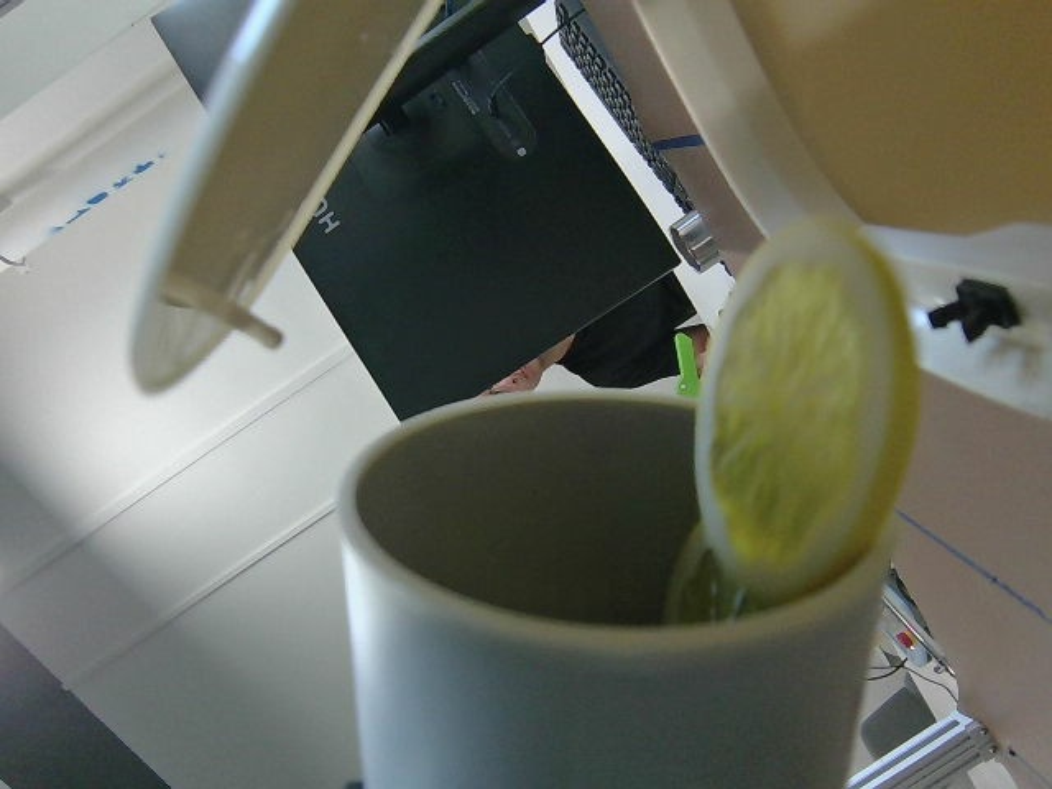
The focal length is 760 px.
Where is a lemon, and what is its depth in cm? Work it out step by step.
Pixel: (809, 382)
Endpoints: (699, 403), (915, 423)
Size in pixels = sqrt((915 - 699)**2 + (423 - 403)**2) = 217 px
Physical size ~ 3.2 cm
Distance from the camera = focal length * physical size / size in pixels = 760 * 3.2 / 217 = 11.2 cm
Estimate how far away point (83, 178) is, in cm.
215.1
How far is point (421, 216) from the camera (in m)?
0.755
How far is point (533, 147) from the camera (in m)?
0.755
